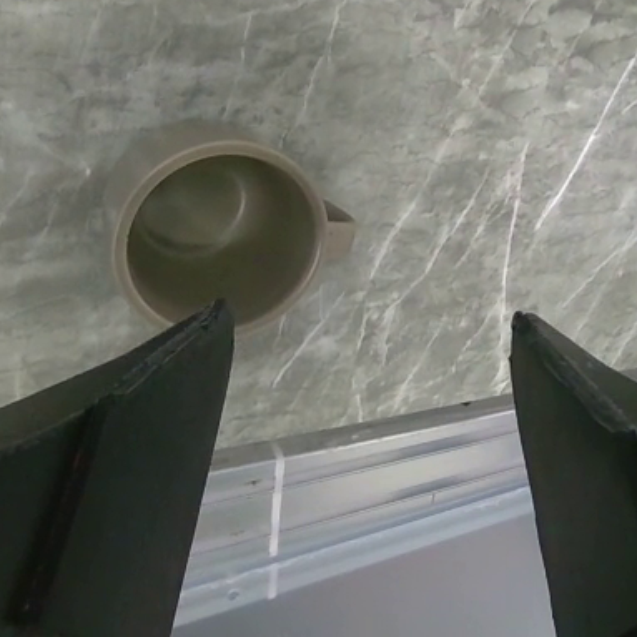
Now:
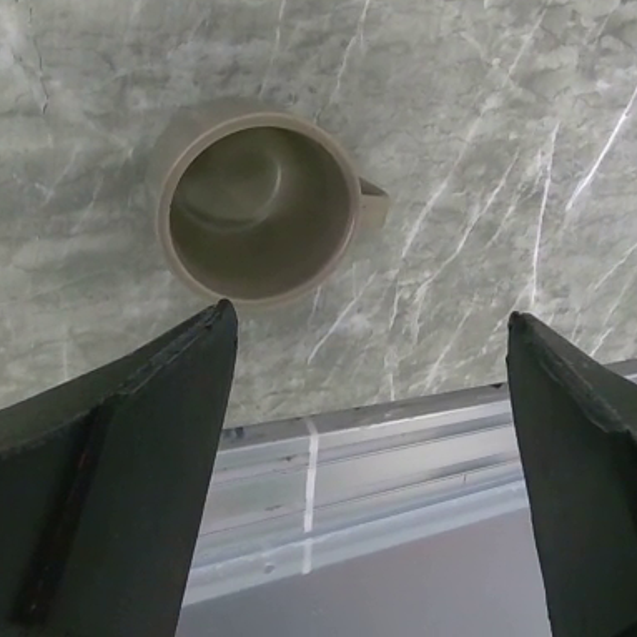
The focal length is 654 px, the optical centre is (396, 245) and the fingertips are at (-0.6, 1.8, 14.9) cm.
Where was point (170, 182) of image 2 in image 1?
[131, 206]
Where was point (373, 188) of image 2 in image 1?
[339, 213]
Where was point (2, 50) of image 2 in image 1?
out of view
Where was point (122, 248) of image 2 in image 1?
[78, 274]
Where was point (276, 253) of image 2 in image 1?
[240, 279]
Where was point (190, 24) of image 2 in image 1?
[151, 44]
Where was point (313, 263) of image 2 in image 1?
[278, 287]
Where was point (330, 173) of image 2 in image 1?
[295, 198]
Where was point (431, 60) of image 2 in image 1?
[400, 81]
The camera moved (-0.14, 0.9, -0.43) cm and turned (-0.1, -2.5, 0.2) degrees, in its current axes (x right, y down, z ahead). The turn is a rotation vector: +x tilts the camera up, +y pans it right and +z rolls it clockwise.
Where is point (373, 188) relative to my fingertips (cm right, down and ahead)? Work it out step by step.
In image 1: (339, 213)
Lens distortion: small
With the camera's turn undone = (339, 213) rotated by (0.1, 2.5, -0.2) degrees = (368, 212)
Parallax in y = 212 − 188 = 24 px
Pixels from centre = 212 − 245 = -33 px
Depth = (focal length × move down − pixels from centre × move ahead) ÷ parallax = (654 × 0.9 − (-33) × (-0.43)) ÷ 24 = (588.6 − 14.19) ÷ 24 = 574.41 ÷ 24 = 23.9 cm
Right of the camera = (x − centre x) × depth ÷ focal length = (373 − 396) × 23.9 ÷ 654 = -0.8 cm
Down from the camera = (y − centre y) × depth ÷ focal length = (188 − 245) × 23.9 ÷ 654 = -2.1 cm
From the fingertips = (right, down, depth) − fingertips = (-0.8, -2.1, 23.9) − (-0.6, 1.8, 14.9) = (-0.2, -3.9, 9.0) cm
Would closing now pinch that exact spot? no
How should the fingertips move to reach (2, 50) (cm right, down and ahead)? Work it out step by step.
In image 1: out of view, so can't triangulate
Depth ≈ 20.2 cm
Right of the camera ≈ -12.4 cm
Down from the camera ≈ -6.1 cm
From the fingertips = (right, down, depth) − fingertips = (-12.4, -6.1, 20.2) − (-0.6, 1.8, 14.9) = (-11.8, -7.9, 5.3) cm
Would closing now pinch that exact spot? no
